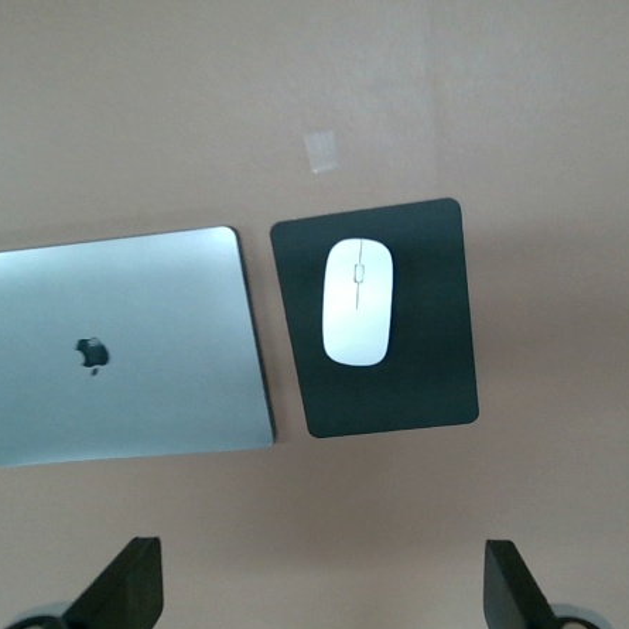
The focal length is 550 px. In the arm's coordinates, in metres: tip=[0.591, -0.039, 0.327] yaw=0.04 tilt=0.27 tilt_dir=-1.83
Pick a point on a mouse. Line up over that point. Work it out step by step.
Mouse: at (359, 262)
Spot straight below the gripper: (376, 289)
Error right in the image ~ -0.014 m
Error up in the image ~ 0.023 m
Image right, in the arm's axes = (cos(yaw), sin(yaw)) = (cos(0.04), sin(0.04)) = (0.999, 0.040)
Image up, in the arm's axes = (-sin(yaw), cos(yaw)) = (-0.040, 0.999)
Move = error right * image right + error up * image up = -0.014 * (0.999, 0.040) + 0.023 * (-0.040, 0.999) = (-0.015, 0.022) m
Target = tip + move = (0.591, -0.039) + (-0.015, 0.022) = (0.576, -0.017) m
Length of the move = sqrt((-0.015)**2 + 0.022**2) = 0.027 m
Lined up before the move (within 0.02 m)? 0.027 >= 0.02, so no
